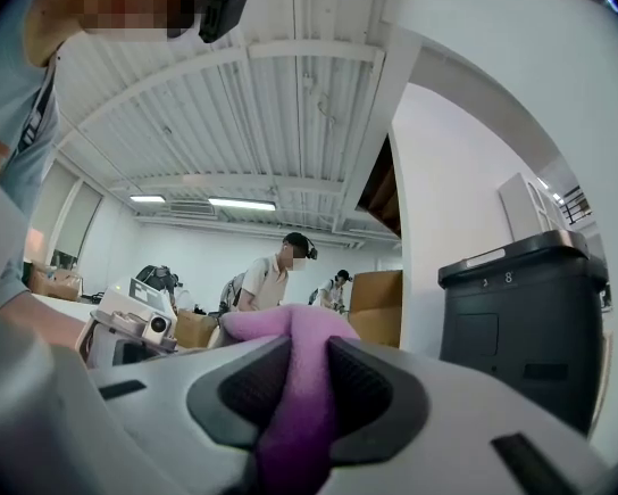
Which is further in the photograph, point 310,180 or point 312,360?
point 310,180

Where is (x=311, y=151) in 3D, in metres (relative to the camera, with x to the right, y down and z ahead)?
(0.036, -1.199, 1.996)

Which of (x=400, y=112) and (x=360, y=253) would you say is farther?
(x=360, y=253)

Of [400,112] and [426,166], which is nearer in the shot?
[426,166]

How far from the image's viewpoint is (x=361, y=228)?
323.8 centimetres

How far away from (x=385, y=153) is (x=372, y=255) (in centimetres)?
250.0

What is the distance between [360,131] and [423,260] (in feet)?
4.30

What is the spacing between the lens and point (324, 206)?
312.3cm

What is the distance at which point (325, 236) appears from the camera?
3.50 metres

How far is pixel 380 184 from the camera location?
2.08 metres

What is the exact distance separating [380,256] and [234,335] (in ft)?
13.20

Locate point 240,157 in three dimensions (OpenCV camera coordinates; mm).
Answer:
(-979, -1285, 2199)

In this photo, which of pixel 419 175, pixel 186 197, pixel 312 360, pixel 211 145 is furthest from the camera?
pixel 186 197

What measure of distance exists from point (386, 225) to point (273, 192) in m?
1.75

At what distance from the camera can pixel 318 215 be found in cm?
341.9

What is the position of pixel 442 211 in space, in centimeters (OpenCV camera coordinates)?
(82.5, -22.8, 89.6)

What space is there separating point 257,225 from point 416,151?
3262 millimetres

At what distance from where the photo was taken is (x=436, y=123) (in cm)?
125.8

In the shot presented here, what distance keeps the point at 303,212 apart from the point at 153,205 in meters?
3.77

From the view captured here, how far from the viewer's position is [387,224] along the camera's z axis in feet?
8.12

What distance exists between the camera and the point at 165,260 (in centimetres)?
357.4

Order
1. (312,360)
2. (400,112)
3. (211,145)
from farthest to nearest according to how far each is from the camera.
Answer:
(211,145)
(400,112)
(312,360)

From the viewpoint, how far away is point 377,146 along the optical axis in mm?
1493
